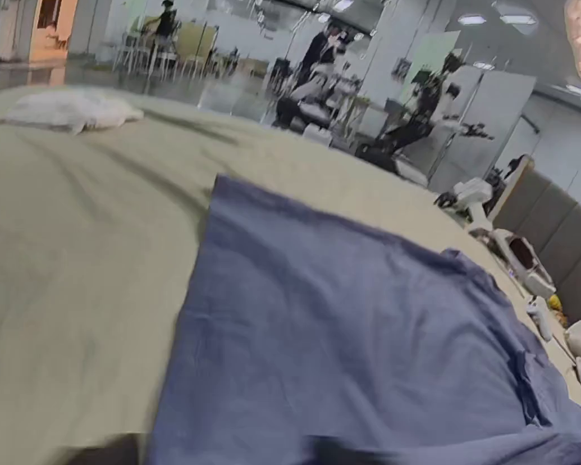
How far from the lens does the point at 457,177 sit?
3.19m

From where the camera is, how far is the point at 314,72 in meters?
3.96

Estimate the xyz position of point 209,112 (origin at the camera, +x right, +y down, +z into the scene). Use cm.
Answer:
(-23.6, -38.6, 94.5)

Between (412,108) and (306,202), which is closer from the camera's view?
(306,202)

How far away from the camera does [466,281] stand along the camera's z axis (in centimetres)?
53.0

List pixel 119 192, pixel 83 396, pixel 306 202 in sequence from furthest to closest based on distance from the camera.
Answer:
1. pixel 306 202
2. pixel 119 192
3. pixel 83 396

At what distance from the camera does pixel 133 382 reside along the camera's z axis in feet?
0.55

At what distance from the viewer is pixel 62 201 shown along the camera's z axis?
0.976 feet

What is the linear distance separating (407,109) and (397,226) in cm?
259.6

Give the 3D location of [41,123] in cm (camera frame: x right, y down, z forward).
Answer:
(-45.7, -24.3, 47.3)

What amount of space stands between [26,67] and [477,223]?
672.1 centimetres

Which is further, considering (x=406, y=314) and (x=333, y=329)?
(x=406, y=314)

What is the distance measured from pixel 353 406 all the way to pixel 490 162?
320.3 centimetres

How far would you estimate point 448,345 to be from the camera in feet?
1.14

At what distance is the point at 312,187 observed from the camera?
0.62 meters

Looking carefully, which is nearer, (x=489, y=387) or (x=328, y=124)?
(x=489, y=387)

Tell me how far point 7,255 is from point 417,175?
3067 millimetres

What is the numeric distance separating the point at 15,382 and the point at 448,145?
4.16 meters

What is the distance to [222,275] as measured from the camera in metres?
0.29

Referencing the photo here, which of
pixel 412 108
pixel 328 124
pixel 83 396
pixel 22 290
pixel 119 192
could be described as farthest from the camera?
pixel 328 124

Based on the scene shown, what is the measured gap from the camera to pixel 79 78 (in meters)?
3.71

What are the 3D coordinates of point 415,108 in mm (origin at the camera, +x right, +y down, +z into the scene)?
(1189, -1199, 2791)

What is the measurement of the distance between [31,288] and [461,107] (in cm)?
422.5
